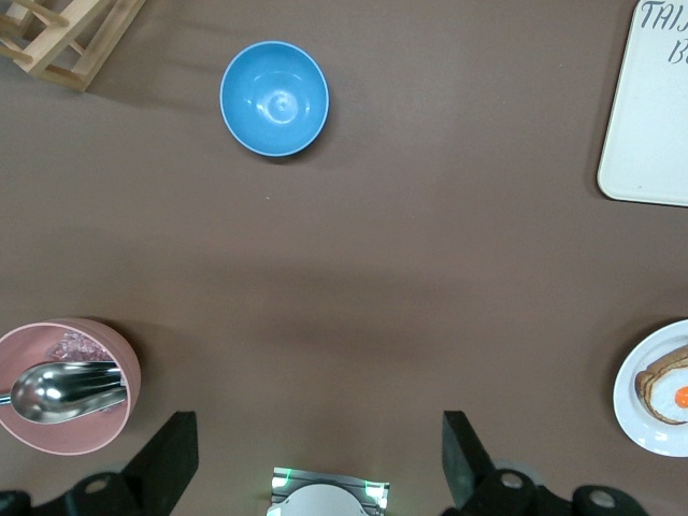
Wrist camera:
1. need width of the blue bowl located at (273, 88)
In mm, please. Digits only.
134
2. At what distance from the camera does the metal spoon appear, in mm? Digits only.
587
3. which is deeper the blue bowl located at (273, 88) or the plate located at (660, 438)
plate
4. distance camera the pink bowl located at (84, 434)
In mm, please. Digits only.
608
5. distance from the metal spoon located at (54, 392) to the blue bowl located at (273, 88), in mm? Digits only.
525
